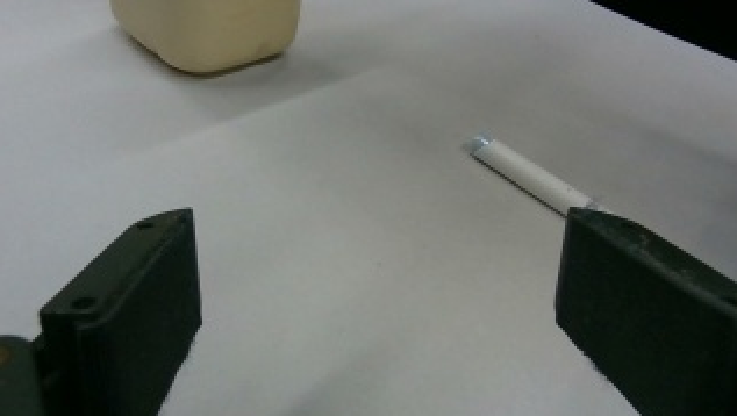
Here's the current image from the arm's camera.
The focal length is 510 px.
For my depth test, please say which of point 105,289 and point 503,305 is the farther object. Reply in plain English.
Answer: Of point 105,289 and point 503,305, the camera is farther from point 503,305.
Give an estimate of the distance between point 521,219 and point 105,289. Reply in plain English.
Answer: The direct distance between point 521,219 and point 105,289 works out to 19.8cm.
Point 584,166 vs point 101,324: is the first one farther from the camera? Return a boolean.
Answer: True
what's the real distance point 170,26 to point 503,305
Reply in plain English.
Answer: The distance of point 170,26 from point 503,305 is about 19.3cm.
